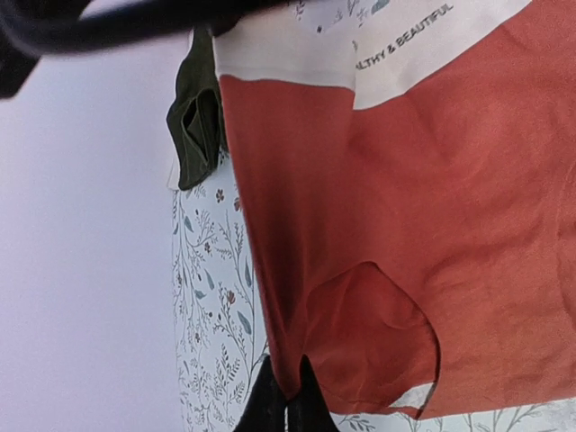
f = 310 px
The distance between the lens and point 416,127 is 6.9 inches.
When point 517,360 and point 95,255 are compared by camera distance, the farther is point 95,255.
Point 505,306 has a depth from the camera of 5.3 inches.
Looking at point 517,236 and point 94,90, the camera sits closer to point 517,236.
The camera sees point 522,58 at a depth of 4.9 inches.
